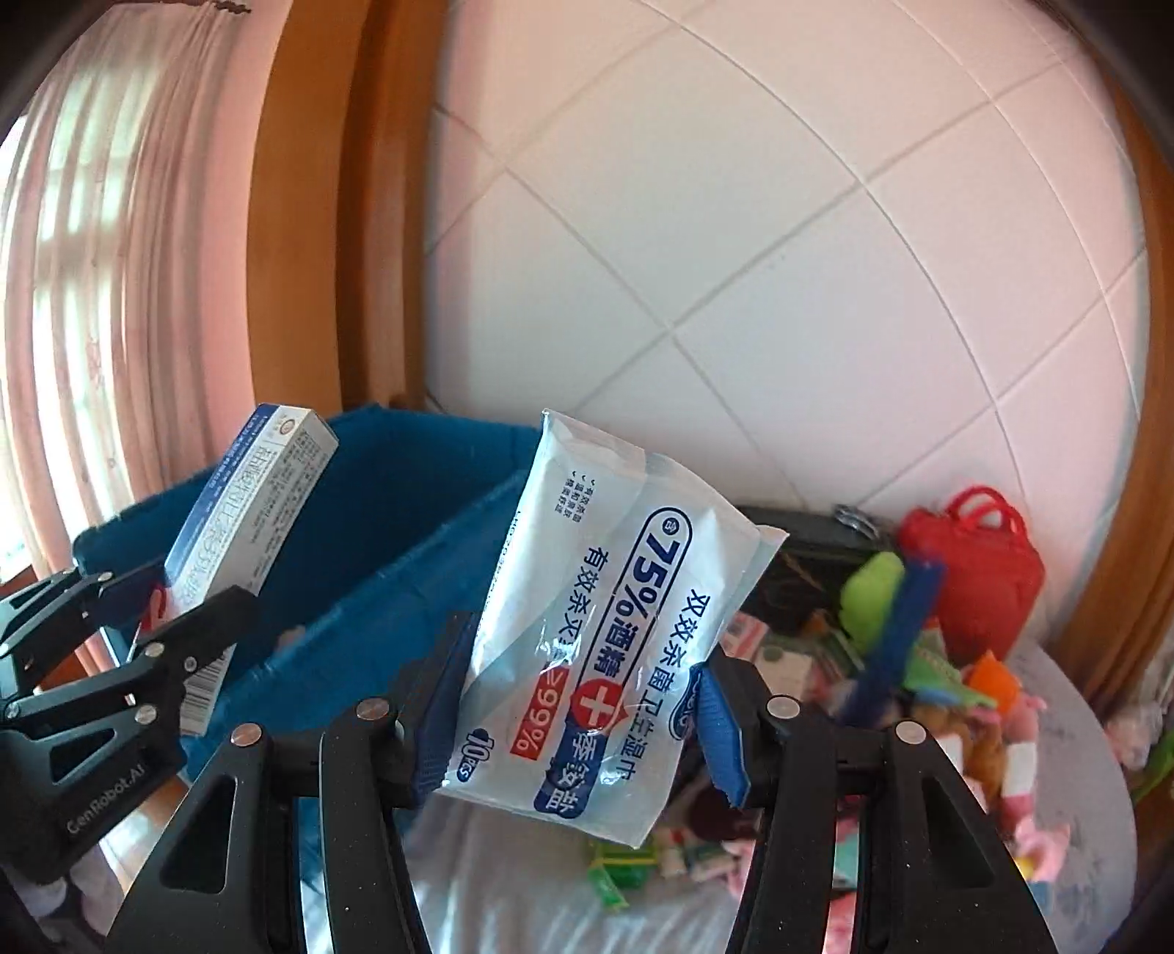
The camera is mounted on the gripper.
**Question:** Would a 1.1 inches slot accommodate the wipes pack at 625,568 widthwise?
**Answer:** No.

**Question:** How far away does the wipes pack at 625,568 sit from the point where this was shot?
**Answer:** 10.1 centimetres.

